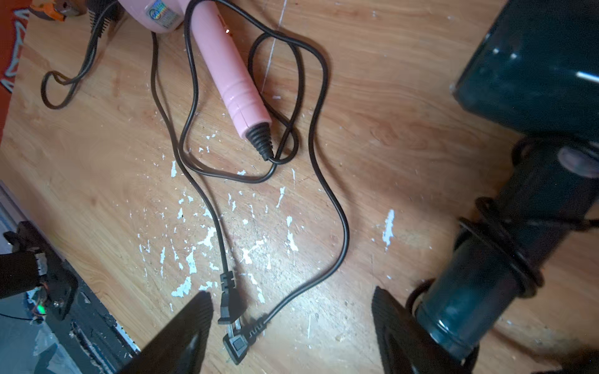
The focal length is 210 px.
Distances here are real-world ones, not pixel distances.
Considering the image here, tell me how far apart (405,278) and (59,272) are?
51.4 centimetres

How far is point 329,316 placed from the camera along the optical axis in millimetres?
195

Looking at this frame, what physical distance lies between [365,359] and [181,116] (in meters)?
0.314

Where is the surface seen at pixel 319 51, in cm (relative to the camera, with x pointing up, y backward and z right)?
(11.7, -20.0, 2.5)

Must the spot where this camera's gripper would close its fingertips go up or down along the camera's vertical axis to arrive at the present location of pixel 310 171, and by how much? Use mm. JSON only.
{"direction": "up", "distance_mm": 60}

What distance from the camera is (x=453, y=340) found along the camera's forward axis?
133mm

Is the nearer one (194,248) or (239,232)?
(239,232)

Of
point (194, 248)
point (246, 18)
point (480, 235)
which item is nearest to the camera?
point (480, 235)

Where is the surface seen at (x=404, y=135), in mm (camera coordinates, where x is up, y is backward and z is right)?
(37, -175, 93)

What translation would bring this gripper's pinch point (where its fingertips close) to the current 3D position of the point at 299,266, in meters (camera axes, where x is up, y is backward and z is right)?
(-0.026, -0.111, 0.005)

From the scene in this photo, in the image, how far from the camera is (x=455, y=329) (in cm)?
13.2

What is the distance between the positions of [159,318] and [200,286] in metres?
0.082

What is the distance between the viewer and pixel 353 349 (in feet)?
0.612

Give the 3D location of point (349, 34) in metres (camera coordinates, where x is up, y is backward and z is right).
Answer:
(0.127, -0.192, 0.052)

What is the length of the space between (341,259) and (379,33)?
0.187 metres

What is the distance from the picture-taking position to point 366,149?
0.186 m

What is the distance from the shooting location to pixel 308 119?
0.672 ft

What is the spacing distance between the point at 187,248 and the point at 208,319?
19.0 centimetres

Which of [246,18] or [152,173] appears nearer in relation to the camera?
[246,18]

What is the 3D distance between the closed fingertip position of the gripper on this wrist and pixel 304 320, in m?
0.132

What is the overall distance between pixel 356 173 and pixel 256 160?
0.104m

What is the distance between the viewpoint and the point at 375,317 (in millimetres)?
96

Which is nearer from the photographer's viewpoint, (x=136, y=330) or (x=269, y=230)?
(x=269, y=230)

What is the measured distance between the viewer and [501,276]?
12.3 cm

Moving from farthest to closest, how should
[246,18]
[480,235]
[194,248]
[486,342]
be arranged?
1. [194,248]
2. [246,18]
3. [486,342]
4. [480,235]

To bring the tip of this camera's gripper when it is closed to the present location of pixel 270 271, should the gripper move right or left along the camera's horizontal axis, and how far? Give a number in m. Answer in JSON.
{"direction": "left", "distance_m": 0.024}

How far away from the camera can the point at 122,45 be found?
0.309m
